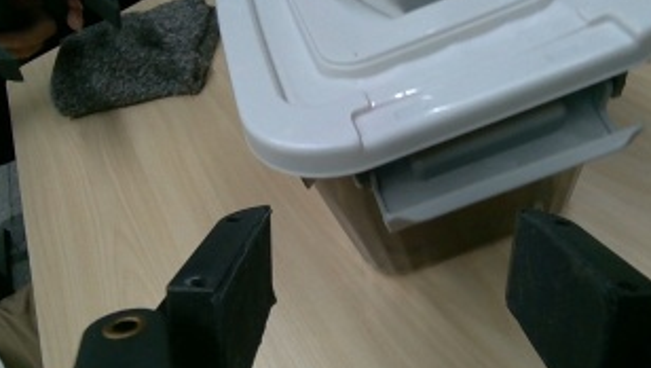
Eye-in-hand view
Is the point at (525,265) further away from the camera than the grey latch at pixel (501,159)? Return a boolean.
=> false
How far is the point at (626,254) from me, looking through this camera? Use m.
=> 0.229 m
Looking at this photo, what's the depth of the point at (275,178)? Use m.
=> 0.338 m
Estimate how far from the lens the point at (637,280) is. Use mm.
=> 68 mm
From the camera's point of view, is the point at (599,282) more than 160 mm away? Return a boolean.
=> false
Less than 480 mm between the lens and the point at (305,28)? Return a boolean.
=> true
